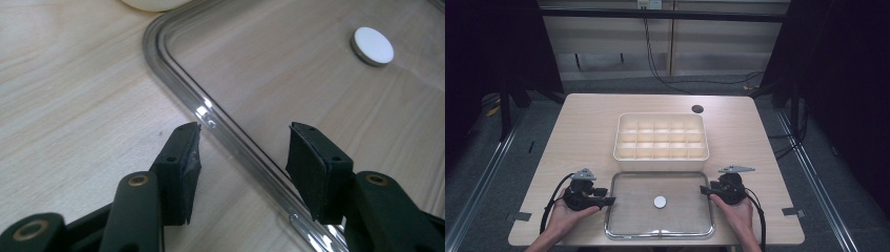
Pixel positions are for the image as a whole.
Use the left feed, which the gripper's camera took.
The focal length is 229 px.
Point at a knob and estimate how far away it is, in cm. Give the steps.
Location: (372, 46)
Opposite edges: (355, 30), (388, 63)
Size in the image = sqrt((388 - 355)**2 + (63 - 30)**2) = 47 px
Physical size ~ 3.6 cm
Depth = focal length * physical size / size in the image = 229 * 3.6 / 47 = 17.5 cm
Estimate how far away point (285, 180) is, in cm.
12.0
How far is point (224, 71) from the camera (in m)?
0.137
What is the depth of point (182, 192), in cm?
6.9
